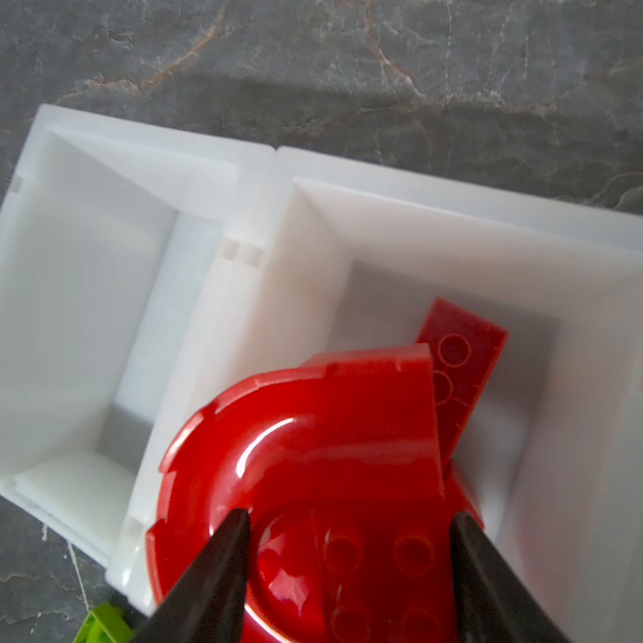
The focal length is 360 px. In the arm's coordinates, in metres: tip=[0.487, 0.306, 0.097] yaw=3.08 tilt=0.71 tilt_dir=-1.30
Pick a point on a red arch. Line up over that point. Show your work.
Red arch: pixel (303, 434)
Going straight down, the gripper lands at: (348, 527)
Offset right in the image ~ -0.006 m
Offset up in the image ~ 0.023 m
Image right, in the arm's axes = (cos(yaw), sin(yaw)) = (cos(3.08), sin(3.08)) = (-0.998, 0.062)
Image up, in the arm's axes = (-sin(yaw), cos(yaw)) = (-0.062, -0.998)
Move = offset right * image right + offset up * image up = -0.006 * (-0.998, 0.062) + 0.023 * (-0.062, -0.998) = (0.005, -0.023) m
New position = tip + move = (0.487, 0.306) + (0.005, -0.023) = (0.492, 0.283) m
Distance to move = sqrt(0.005**2 + (-0.023)**2) = 0.024 m
Lined up before moving (within 0.02 m)? 0.024 >= 0.02, so no
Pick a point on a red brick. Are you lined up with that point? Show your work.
Red brick: pixel (465, 344)
Going straight down, the gripper lands at: (348, 527)
Offset right in the image ~ 0.035 m
Offset up in the image ~ 0.050 m
Image right, in the arm's axes = (cos(yaw), sin(yaw)) = (cos(3.08), sin(3.08)) = (-0.998, 0.062)
Image up, in the arm's axes = (-sin(yaw), cos(yaw)) = (-0.062, -0.998)
Move = offset right * image right + offset up * image up = 0.035 * (-0.998, 0.062) + 0.050 * (-0.062, -0.998) = (-0.038, -0.048) m
New position = tip + move = (0.487, 0.306) + (-0.038, -0.048) = (0.449, 0.258) m
Distance to move = sqrt((-0.038)**2 + (-0.048)**2) = 0.061 m
Lined up (within 0.02 m)? 0.061 >= 0.02, so no
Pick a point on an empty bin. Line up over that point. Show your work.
Empty bin: pixel (81, 290)
Going straight down, the gripper lands at: (348, 527)
Offset right in the image ~ -0.149 m
Offset up in the image ~ 0.081 m
Image right, in the arm's axes = (cos(yaw), sin(yaw)) = (cos(3.08), sin(3.08)) = (-0.998, 0.062)
Image up, in the arm's axes = (-sin(yaw), cos(yaw)) = (-0.062, -0.998)
Move = offset right * image right + offset up * image up = -0.149 * (-0.998, 0.062) + 0.081 * (-0.062, -0.998) = (0.144, -0.090) m
New position = tip + move = (0.487, 0.306) + (0.144, -0.090) = (0.631, 0.216) m
Distance to move = sqrt(0.144**2 + (-0.090)**2) = 0.170 m
Lined up before moving (within 0.02 m)? 0.170 >= 0.02, so no
